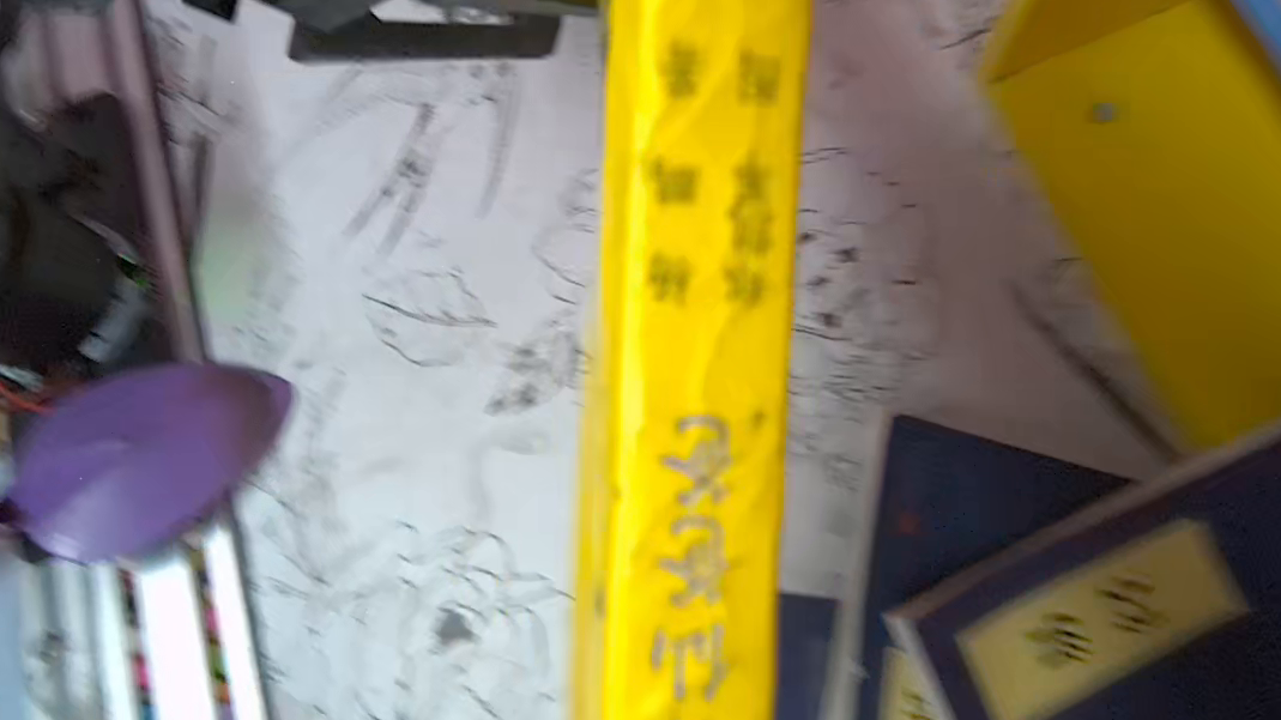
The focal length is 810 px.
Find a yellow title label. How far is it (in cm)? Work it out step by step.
Pixel: (1091, 627)
Edges: (977, 689), (1222, 556)
Apparent size = sqrt((1222 - 977)^2 + (689 - 556)^2) = 279 px
Actual size: about 9.6 cm
Distance from the camera = focal length * actual size / apparent size = 810 * 9.6 / 279 = 27.9 cm
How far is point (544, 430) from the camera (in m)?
0.336
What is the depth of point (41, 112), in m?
0.400
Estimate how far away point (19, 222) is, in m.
0.298
